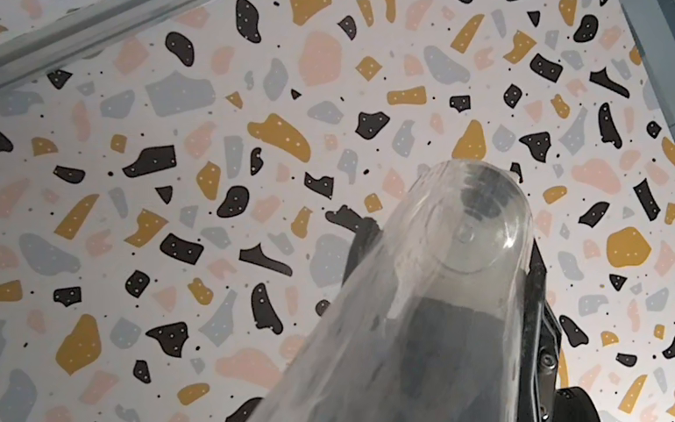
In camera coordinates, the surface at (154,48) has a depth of 30 in.
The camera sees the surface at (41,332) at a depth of 29 in.
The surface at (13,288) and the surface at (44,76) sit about 9 in from each other.
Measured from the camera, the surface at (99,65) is 30 in away.
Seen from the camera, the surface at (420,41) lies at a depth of 30 in.
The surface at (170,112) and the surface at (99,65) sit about 3 in from each other.
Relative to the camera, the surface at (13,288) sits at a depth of 29 in.
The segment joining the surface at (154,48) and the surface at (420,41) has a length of 12 in.
